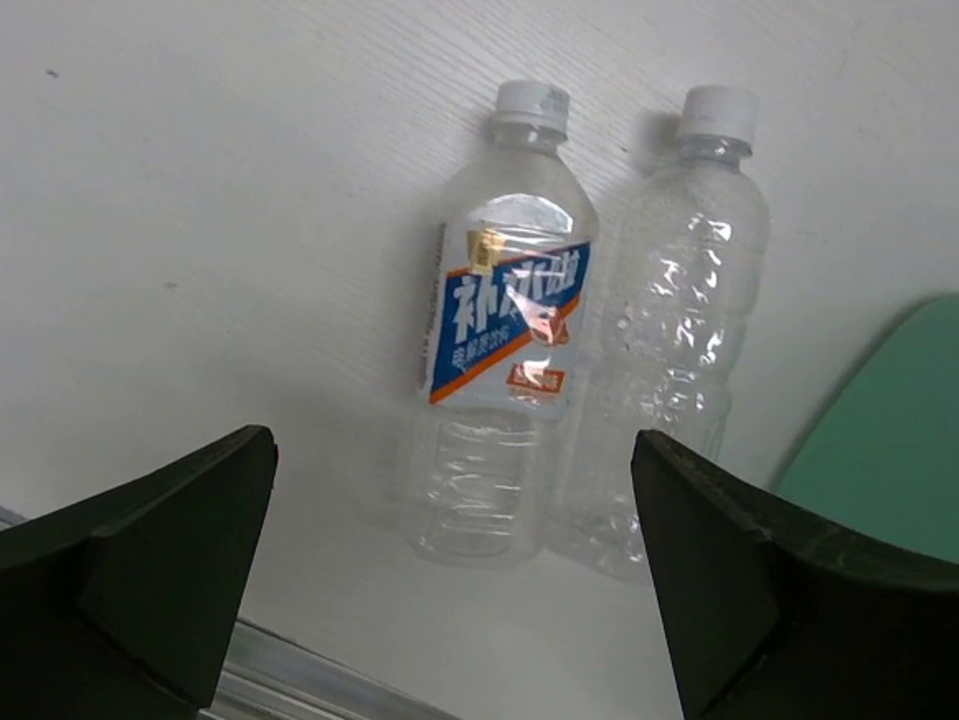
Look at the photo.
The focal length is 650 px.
**In a mirrored copy of this image, which would be further left, the labelled bottle at (502, 355) or the plain bottle at (675, 339)?**
The plain bottle.

**Which way, left or right, should a helper shove the plain bottle at (675, 339), as seen by the camera, so the gap between it and the gripper shrinks?**
Left.

